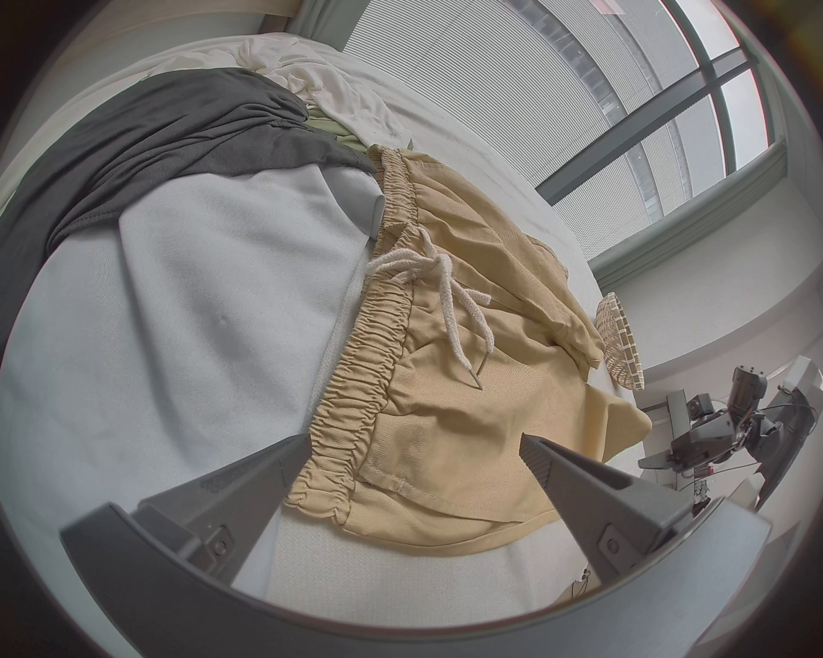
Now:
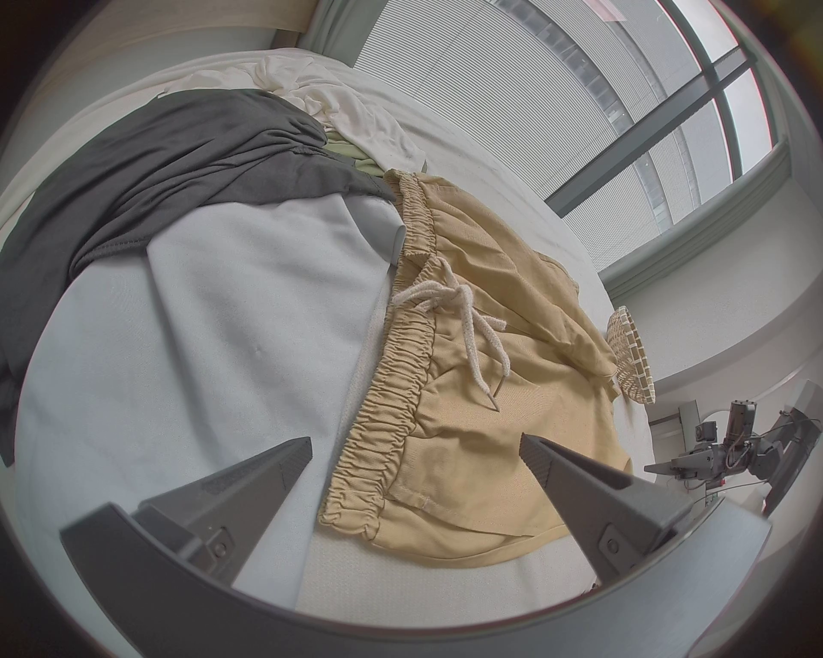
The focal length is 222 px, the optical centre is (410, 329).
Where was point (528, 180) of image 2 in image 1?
[519, 168]
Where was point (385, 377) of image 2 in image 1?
[356, 351]
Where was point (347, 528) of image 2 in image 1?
[315, 511]
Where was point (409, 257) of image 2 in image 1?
[388, 228]
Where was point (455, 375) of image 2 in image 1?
[433, 349]
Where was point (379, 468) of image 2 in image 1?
[348, 447]
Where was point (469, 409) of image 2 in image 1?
[448, 386]
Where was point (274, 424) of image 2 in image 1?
[238, 397]
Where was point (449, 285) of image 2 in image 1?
[428, 255]
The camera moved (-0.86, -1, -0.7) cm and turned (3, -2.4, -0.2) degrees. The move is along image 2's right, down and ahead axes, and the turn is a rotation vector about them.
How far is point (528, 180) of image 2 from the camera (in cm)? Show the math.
Same point in image 1: (519, 168)
Lens distortion: too large to triangulate
Depth ~ 104.1 cm
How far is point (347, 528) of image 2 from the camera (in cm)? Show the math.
Same point in image 1: (315, 511)
Lens distortion: too large to triangulate
Depth ~ 8.0 cm
